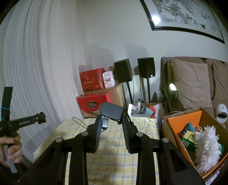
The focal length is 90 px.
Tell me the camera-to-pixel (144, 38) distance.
Approximately 88.2 cm.
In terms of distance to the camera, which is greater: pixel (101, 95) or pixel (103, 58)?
Pixel (103, 58).
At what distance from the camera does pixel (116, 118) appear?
Approximately 11.9 cm.
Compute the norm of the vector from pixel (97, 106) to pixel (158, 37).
Approximately 109.8 cm.
